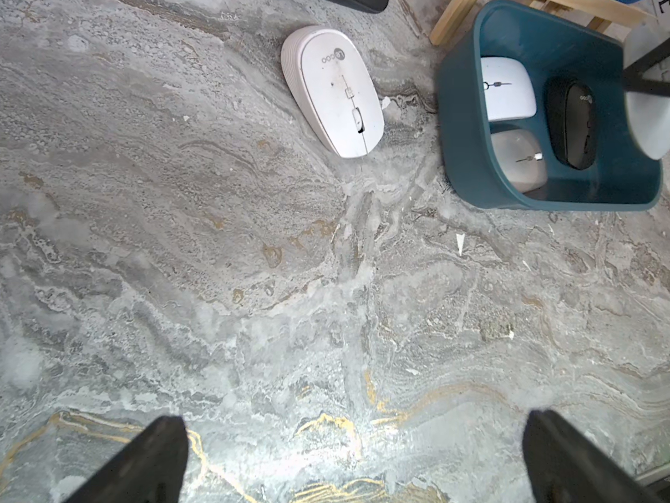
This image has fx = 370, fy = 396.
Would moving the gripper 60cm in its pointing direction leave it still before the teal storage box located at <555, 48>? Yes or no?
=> No
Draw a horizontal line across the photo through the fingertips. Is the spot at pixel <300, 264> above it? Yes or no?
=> Yes
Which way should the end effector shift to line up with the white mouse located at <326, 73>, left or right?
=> Left
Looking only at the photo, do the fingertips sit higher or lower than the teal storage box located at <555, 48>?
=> Lower
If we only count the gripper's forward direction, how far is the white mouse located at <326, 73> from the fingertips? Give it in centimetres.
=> ~21.3cm
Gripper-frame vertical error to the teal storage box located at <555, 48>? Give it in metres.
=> Up: 0.058m
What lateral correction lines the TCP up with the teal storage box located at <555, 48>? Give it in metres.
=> Right: 0.195m
